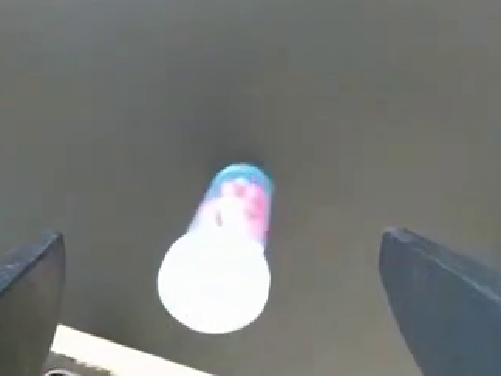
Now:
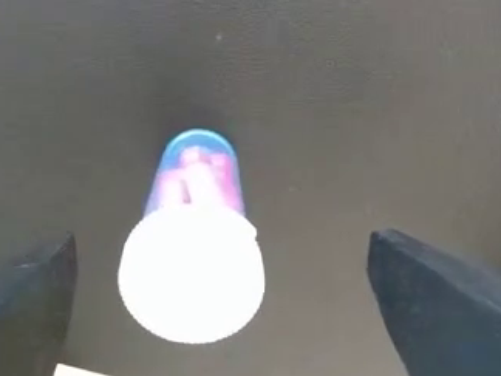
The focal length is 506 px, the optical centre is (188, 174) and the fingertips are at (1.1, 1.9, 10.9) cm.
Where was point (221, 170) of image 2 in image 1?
[252, 201]
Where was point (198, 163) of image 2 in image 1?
[233, 196]
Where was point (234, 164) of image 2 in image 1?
[267, 191]
